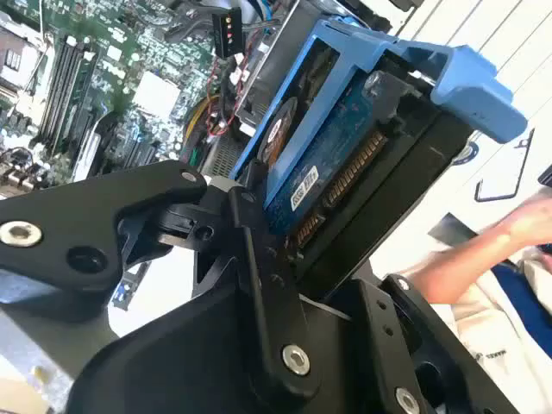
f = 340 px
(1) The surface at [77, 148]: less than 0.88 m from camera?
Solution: yes
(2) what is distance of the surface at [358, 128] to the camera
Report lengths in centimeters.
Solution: Close to 10.2 cm.
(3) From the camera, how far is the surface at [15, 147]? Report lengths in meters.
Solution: Its depth is about 0.439 m.
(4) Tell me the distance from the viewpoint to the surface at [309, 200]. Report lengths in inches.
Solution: Looks like 4.4 in.
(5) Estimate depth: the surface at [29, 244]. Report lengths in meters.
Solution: I'd estimate 0.063 m.
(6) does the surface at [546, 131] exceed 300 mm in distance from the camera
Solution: yes
